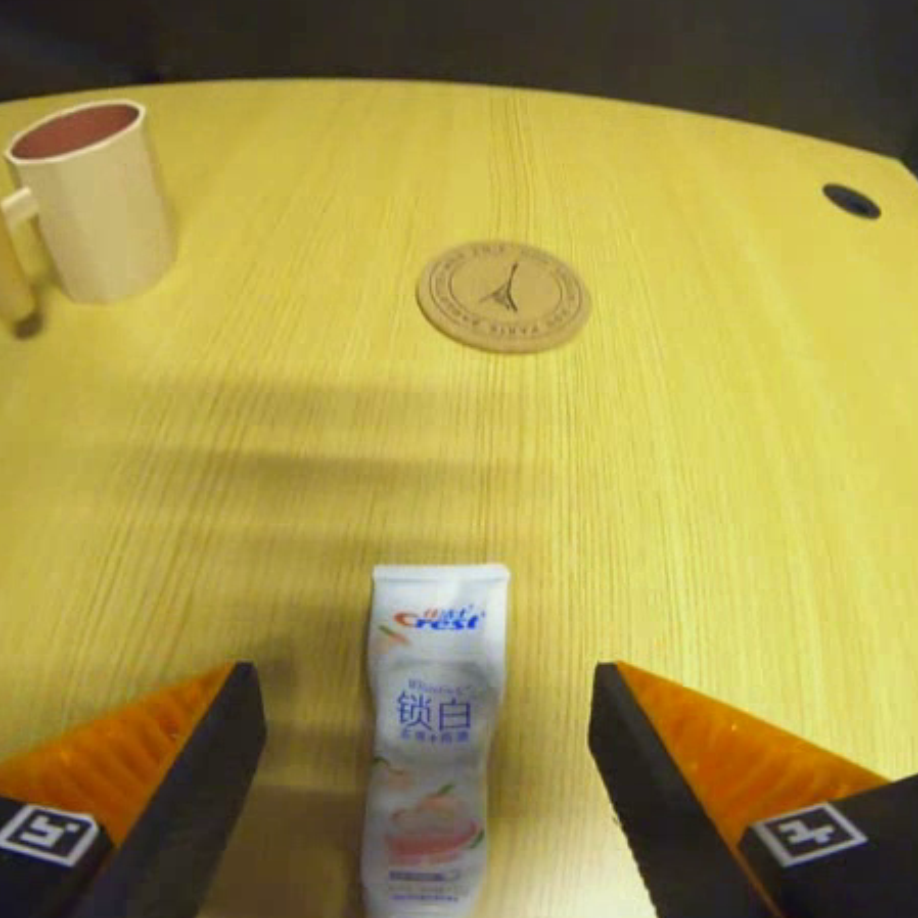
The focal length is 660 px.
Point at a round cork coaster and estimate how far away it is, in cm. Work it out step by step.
Location: (503, 297)
Opposite edges: (416, 297), (589, 297)
Size in pixels = 589 - 416 = 173 px
Physical size ≈ 9.9 cm
Distance from the camera = focal length * physical size / size in pixels = 660 * 9.9 / 173 = 37.8 cm
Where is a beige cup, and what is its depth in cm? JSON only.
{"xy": [95, 197], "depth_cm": 30.2}
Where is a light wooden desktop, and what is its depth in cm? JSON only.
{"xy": [749, 499], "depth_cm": 26.7}
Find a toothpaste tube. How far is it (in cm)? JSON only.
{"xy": [428, 755], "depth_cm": 17.6}
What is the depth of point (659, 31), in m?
0.468
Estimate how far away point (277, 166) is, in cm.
46.9
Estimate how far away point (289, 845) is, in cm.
16.6
